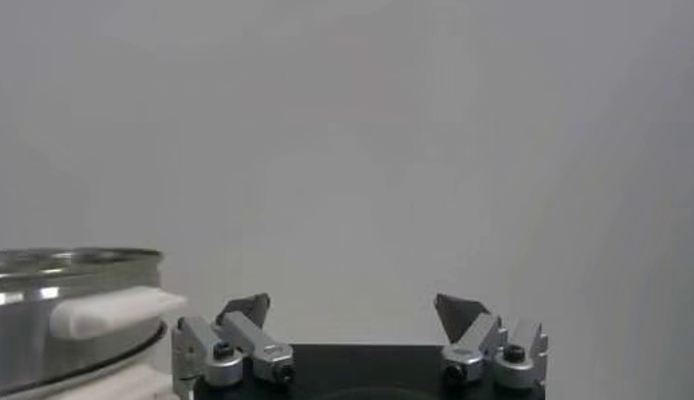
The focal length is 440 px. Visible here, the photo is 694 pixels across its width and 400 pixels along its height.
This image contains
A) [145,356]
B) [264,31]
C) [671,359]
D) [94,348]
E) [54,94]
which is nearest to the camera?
[94,348]

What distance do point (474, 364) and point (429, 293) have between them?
1.417ft

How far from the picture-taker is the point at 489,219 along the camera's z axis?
1.831ft

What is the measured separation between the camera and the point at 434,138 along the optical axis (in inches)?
22.63

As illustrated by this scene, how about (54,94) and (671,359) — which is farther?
(54,94)

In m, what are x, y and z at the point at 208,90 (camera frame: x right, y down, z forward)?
(-0.209, -0.164, 0.652)

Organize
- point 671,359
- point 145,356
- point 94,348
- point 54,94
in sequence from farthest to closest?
point 54,94, point 671,359, point 145,356, point 94,348

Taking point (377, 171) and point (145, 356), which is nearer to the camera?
point (145, 356)

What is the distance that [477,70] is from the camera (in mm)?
566

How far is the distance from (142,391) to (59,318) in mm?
77

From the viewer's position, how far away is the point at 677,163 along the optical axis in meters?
0.516

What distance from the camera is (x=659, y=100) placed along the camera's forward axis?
1.713ft

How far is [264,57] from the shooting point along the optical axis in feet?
2.075

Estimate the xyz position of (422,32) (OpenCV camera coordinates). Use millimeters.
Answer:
(100, -221, 583)

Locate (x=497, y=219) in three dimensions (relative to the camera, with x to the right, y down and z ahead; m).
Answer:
(0.189, 0.024, 0.556)

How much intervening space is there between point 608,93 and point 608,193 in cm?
12.1

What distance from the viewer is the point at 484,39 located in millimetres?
566

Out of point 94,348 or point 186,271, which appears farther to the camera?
point 186,271

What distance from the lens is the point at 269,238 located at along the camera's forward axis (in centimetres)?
62.1

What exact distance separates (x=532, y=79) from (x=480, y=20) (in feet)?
0.333

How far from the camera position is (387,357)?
161mm

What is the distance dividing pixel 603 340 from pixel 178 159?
621 millimetres

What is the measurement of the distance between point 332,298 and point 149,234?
307mm
